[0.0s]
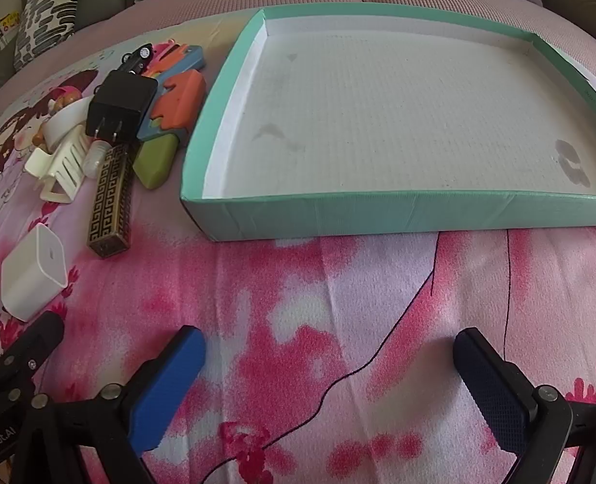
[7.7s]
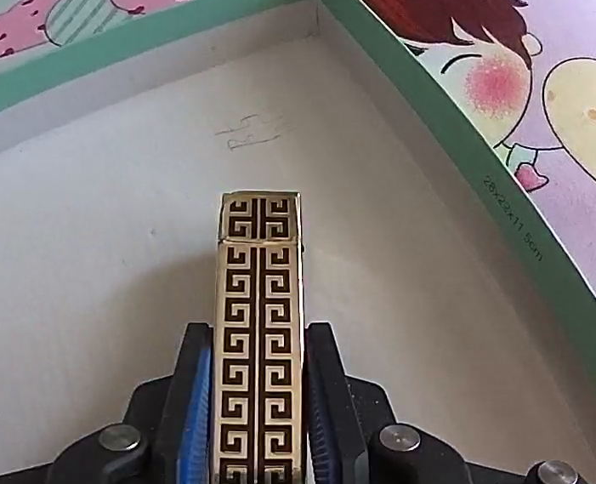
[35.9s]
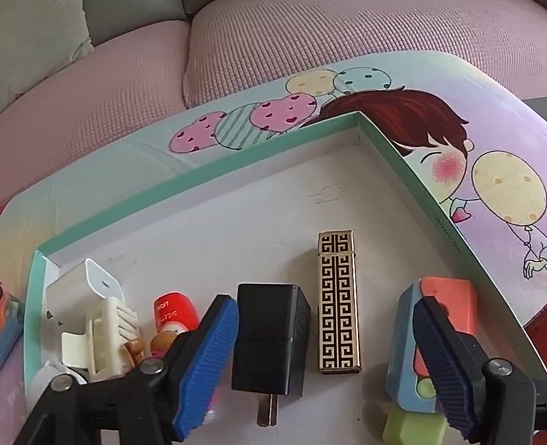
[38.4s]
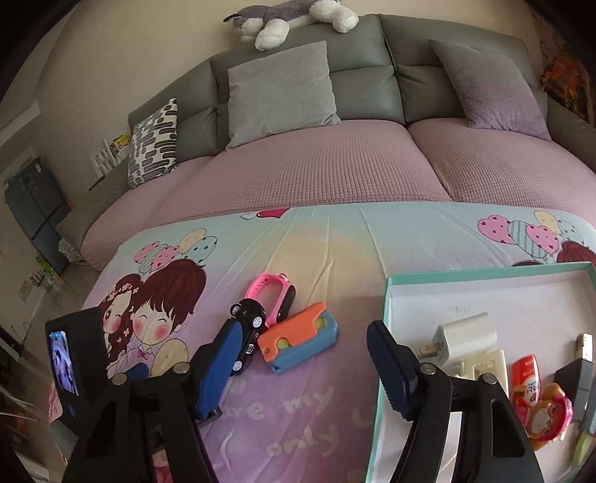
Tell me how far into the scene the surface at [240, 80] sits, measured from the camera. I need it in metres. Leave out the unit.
0.626
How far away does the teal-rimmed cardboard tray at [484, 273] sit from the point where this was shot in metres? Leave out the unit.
0.158
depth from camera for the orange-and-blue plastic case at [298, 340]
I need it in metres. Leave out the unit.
0.183
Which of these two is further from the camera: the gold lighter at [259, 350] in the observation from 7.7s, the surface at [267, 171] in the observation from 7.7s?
surface at [267, 171] in the observation from 7.7s
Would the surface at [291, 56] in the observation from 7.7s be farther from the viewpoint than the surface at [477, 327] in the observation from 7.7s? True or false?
true
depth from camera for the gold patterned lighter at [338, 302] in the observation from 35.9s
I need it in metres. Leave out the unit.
0.164
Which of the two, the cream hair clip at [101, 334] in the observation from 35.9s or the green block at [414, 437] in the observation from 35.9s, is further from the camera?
cream hair clip
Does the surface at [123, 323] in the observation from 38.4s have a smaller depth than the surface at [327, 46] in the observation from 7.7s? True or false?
false
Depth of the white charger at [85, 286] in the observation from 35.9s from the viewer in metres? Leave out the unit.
0.179
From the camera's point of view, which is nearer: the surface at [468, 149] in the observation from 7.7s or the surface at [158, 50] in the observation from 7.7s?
surface at [468, 149] in the observation from 7.7s
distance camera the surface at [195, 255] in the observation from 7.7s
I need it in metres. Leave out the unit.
0.149
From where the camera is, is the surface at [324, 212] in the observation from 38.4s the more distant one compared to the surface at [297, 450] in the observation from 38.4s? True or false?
true
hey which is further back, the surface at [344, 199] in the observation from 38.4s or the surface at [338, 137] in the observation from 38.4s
surface at [338, 137] in the observation from 38.4s
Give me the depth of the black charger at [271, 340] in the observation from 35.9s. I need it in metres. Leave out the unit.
0.138
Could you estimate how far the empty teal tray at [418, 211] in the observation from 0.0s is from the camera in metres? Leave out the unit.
0.104
